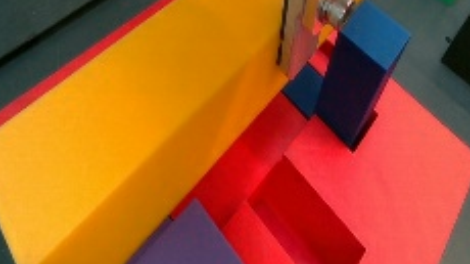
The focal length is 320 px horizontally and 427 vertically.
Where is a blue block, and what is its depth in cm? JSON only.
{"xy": [366, 54], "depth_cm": 16.7}
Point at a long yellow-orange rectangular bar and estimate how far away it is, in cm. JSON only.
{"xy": [78, 179], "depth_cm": 8.8}
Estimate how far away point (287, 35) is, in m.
0.122
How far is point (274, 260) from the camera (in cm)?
17.0
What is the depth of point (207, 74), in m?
0.111
